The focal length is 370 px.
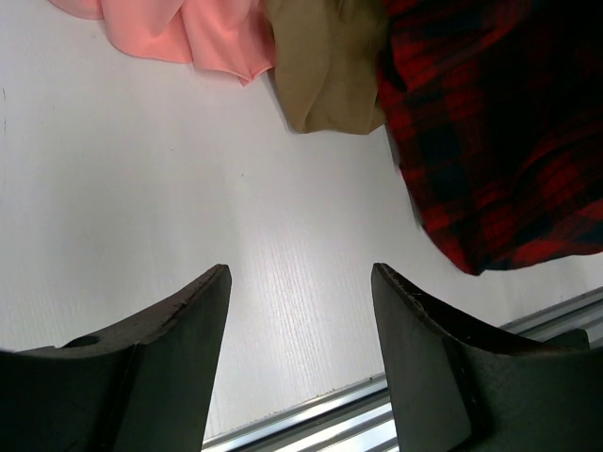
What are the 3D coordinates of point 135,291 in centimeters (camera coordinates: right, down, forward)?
(-14.2, 5.7, 31.3)

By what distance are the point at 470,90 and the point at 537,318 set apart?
34.5cm

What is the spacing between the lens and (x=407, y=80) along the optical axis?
382mm

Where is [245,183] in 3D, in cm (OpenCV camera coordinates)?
(-5.6, -4.1, 36.4)

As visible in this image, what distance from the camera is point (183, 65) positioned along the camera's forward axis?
13.88 inches

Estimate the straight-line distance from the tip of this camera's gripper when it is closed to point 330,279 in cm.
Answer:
24.5

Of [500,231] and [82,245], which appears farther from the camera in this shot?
[500,231]

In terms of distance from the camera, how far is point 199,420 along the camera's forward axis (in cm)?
11.0

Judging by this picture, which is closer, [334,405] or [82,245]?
[82,245]

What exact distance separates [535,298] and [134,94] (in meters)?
0.563

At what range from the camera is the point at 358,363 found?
1.292 feet

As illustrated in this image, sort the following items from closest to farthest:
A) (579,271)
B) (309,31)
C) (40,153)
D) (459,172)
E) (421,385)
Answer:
(421,385), (40,153), (309,31), (459,172), (579,271)

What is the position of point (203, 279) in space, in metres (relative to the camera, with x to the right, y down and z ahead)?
(-0.035, 0.019, 0.128)

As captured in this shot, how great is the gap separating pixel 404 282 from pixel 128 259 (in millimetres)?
263

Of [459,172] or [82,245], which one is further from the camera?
[459,172]

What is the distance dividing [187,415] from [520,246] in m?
0.372

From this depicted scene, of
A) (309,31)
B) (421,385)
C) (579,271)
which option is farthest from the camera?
(579,271)

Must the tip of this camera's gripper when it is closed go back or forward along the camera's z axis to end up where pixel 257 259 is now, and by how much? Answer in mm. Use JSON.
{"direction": "forward", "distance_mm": 211}

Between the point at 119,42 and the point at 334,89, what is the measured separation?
0.205 m

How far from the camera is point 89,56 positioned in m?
0.320

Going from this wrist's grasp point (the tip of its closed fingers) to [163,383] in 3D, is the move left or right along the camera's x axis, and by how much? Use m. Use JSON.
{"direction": "left", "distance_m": 0.029}

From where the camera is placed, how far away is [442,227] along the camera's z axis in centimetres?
43.9

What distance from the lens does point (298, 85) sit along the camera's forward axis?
0.370 meters

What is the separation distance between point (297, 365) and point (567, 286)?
447 millimetres

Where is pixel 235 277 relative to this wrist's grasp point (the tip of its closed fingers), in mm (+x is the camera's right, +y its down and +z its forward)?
(-62, 32, 199)

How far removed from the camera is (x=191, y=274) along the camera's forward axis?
333 millimetres

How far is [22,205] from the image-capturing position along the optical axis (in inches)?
11.32
